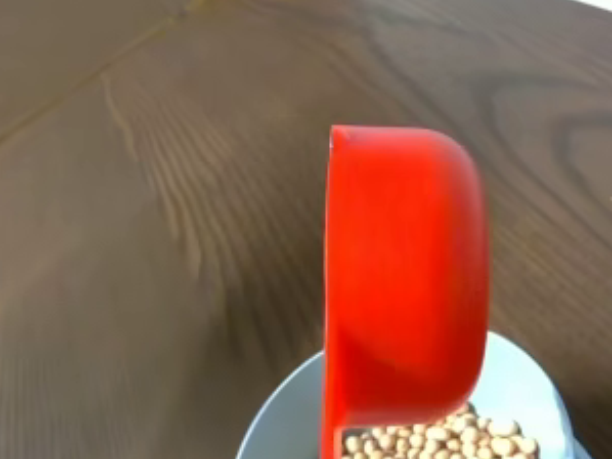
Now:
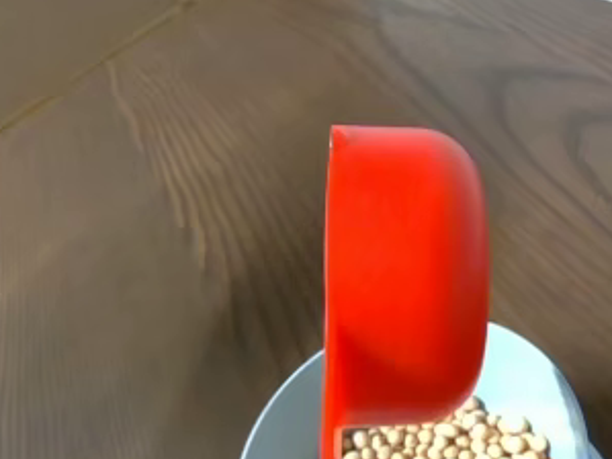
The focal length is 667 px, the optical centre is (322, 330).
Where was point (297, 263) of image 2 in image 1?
[291, 270]
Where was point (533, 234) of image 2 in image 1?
[523, 238]
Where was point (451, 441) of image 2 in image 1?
[442, 445]
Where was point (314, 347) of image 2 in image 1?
[308, 352]
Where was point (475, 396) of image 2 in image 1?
[470, 398]
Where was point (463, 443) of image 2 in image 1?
[454, 447]
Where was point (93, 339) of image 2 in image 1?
[89, 348]
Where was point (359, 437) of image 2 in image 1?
[351, 442]
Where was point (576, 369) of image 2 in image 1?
[565, 372]
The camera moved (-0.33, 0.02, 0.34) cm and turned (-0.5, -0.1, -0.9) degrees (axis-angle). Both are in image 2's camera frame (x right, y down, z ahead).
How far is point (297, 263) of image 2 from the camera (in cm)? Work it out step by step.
In image 1: (291, 270)
Lens distortion: small
Corrected for the turn = (291, 270) rotated by (0.5, 0.1, 0.9) degrees = (293, 264)
Shift in x = 293 - 297 = -4 px, too small to triangulate
Estimated depth: about 44.1 cm
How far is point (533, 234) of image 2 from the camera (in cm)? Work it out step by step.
In image 1: (523, 238)
Lens distortion: small
Corrected for the turn = (523, 238) rotated by (0.5, 0.1, 0.9) degrees = (526, 235)
Shift in x = 526 - 533 = -7 px, too small to triangulate
Estimated depth: about 37.2 cm
